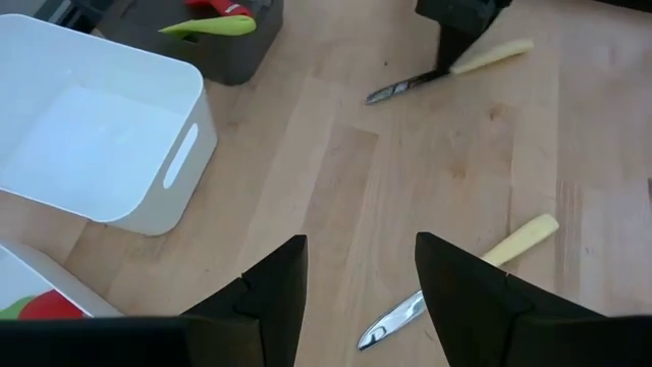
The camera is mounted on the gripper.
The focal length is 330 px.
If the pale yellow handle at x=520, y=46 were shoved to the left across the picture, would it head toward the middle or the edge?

the middle

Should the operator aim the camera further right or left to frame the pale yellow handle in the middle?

right

